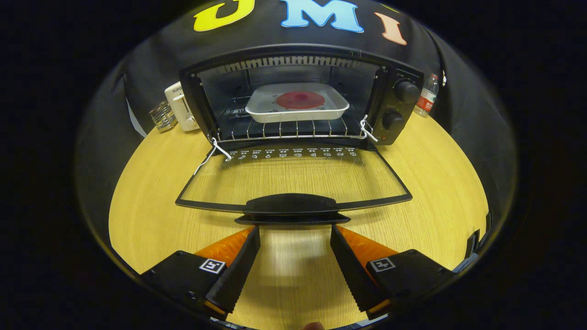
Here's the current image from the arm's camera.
Q1. Say how far the white toaster at (181, 106) is from the white tray at (298, 112). Answer in a sentence.
A1. The white toaster at (181, 106) and the white tray at (298, 112) are 26.7 centimetres apart.

Q2. How far is the black toaster oven at (394, 105) from me, looking through this camera? Answer in a sentence.
A2. From where the picture was taken, the black toaster oven at (394, 105) is about 15.9 centimetres away.

Q3. What's the as-the-crow-flies distance from the black toaster oven at (394, 105) to the surface at (185, 140)? Answer in a sentence.
A3. The direct distance between the black toaster oven at (394, 105) and the surface at (185, 140) works out to 41.1 centimetres.

Q4. Along the viewing direction, how far away is the white tray at (298, 112)? Answer in a sentence.
A4. The depth at the white tray at (298, 112) is 17.4 centimetres.

Q5. Is it the case that the surface at (322, 140) is closer to the camera than the surface at (185, 140)?
A5. Yep

Q6. Depth estimate for the white toaster at (181, 106), please. Answer in a sentence.
A6. The distance between the lens and the white toaster at (181, 106) is 21.5 centimetres.

